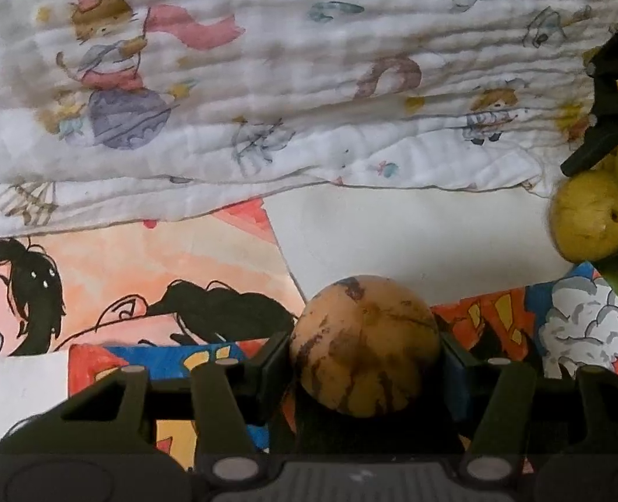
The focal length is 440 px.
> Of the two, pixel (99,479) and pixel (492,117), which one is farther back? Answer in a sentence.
The farther one is pixel (492,117).
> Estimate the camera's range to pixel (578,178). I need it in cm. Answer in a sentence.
That's 21.0 cm.
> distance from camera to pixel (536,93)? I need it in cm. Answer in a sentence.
It's roughly 24.0 cm from the lens.
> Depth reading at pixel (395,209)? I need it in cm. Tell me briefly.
Approximately 23.9 cm.
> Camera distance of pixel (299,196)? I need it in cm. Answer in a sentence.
It's roughly 23.5 cm from the lens.
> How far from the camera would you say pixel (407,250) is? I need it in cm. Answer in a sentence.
The depth is 22.0 cm.
